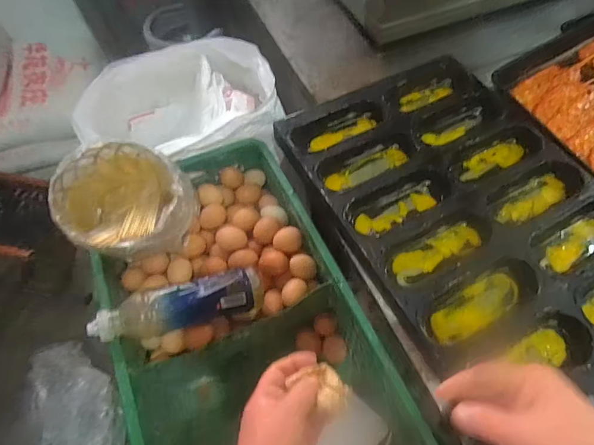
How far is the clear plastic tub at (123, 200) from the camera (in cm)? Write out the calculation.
Opposite edges: (48, 201), (198, 201)
Real size ≈ 23.5 cm
Size in the image = 198 - 48 = 150 px
Focal length ≈ 400 px
Depth = focal length * real size / size in the image = 400 * 23.5 / 150 = 62.7 cm
